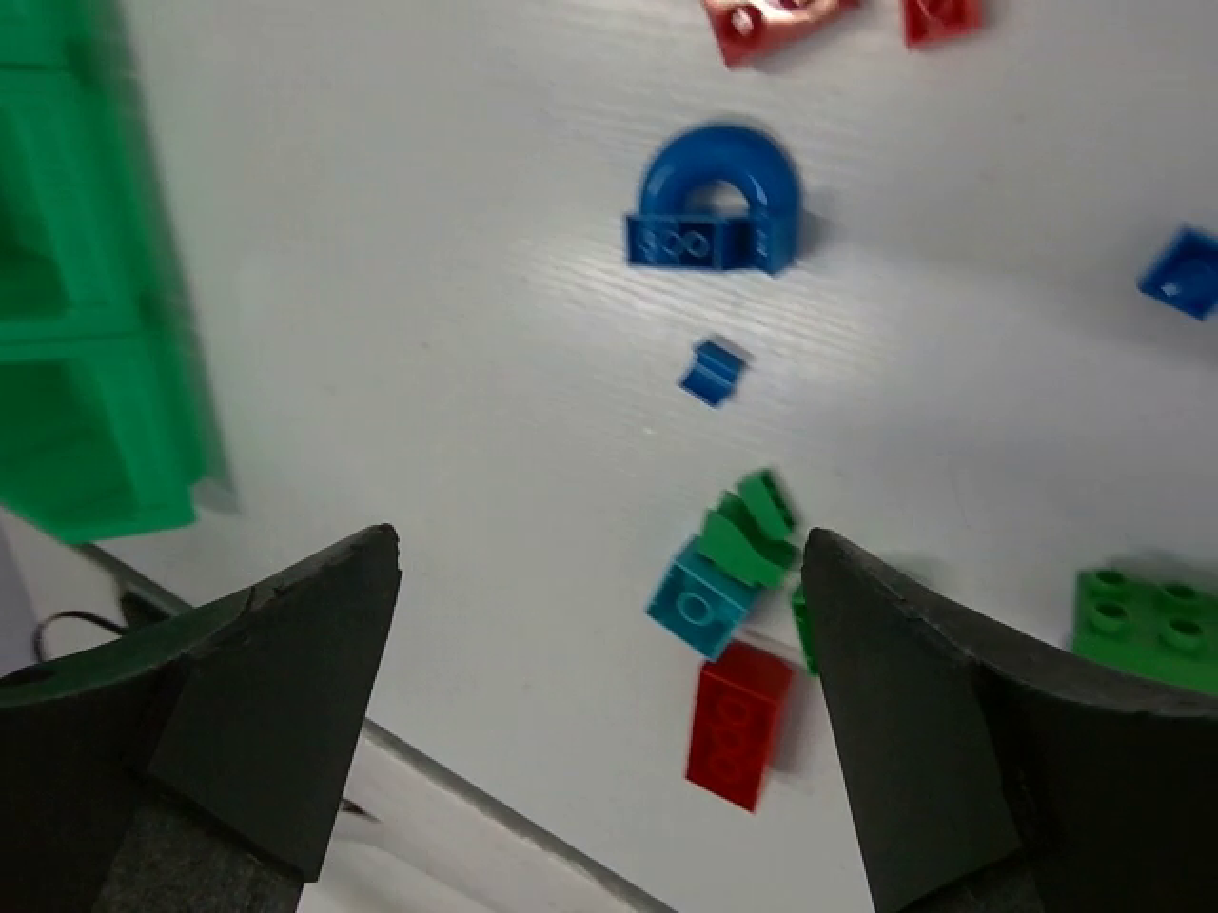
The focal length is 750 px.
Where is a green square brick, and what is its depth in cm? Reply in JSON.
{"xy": [1144, 628], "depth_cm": 19.3}
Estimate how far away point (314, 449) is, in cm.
38.9
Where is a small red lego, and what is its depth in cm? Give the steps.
Position in the image: (743, 689)
Edges: (694, 714), (778, 734)
Size in pixels = √((778 − 694)² + (734 − 714)²) = 86 px
Real size ≈ 3.4 cm
Depth = focal length × real size / size in pixels = 750 × 3.4 / 86 = 29.7 cm
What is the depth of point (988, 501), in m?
0.222
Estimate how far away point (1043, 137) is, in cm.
17.9
